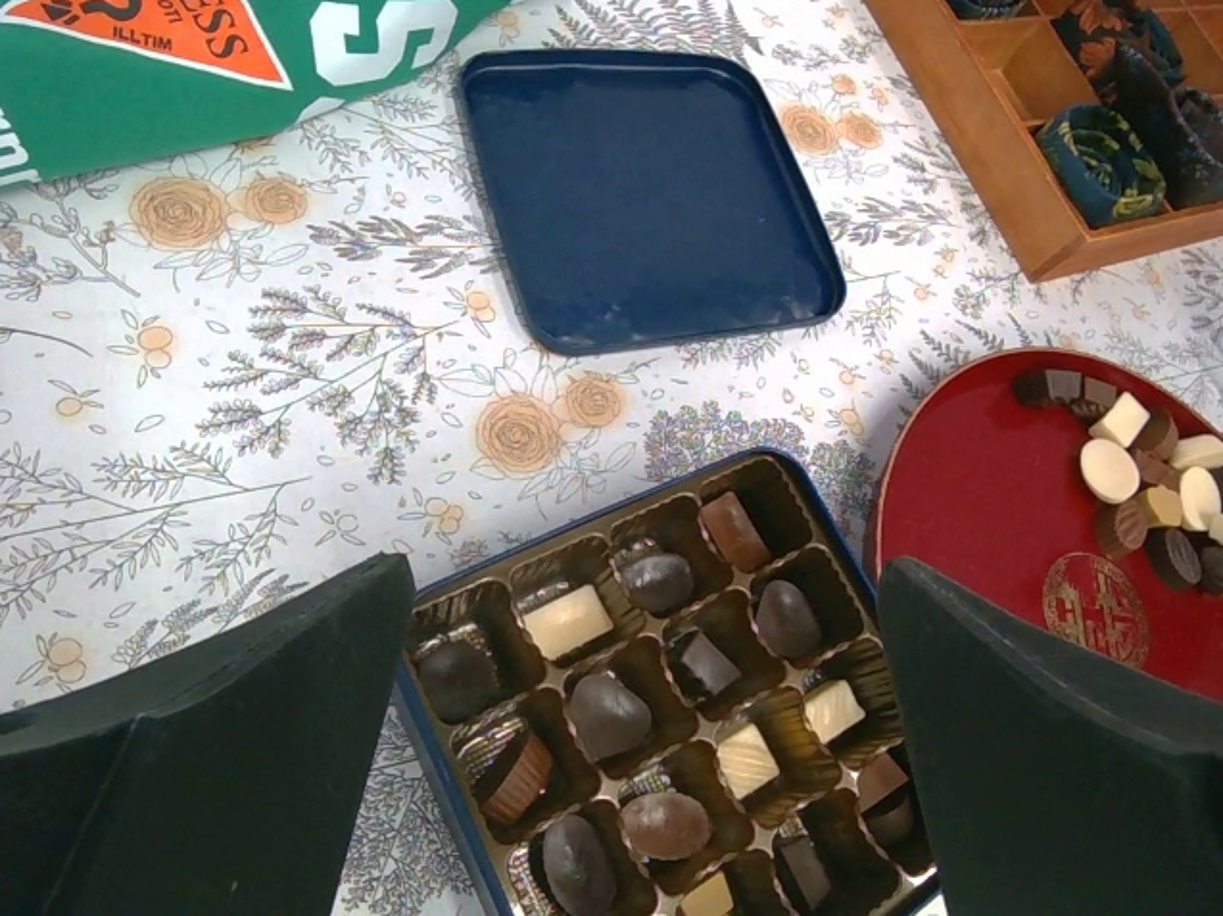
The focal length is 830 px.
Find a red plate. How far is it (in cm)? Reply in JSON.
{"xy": [989, 504], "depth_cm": 44.7}
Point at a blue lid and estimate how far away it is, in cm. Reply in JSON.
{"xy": [667, 248], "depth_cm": 44.5}
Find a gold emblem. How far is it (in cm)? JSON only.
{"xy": [1097, 617], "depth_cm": 44.1}
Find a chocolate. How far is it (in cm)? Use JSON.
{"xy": [576, 867], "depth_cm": 29.7}
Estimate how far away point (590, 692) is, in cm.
31.8
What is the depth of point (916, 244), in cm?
51.1
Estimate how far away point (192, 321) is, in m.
0.351
